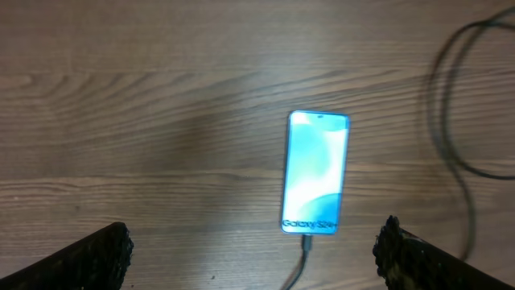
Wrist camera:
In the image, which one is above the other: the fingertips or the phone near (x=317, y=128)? the phone near (x=317, y=128)
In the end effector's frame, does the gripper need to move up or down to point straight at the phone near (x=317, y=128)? down
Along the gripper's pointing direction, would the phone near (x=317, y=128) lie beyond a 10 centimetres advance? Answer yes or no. yes
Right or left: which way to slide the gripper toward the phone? right
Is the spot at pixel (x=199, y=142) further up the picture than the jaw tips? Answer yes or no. yes
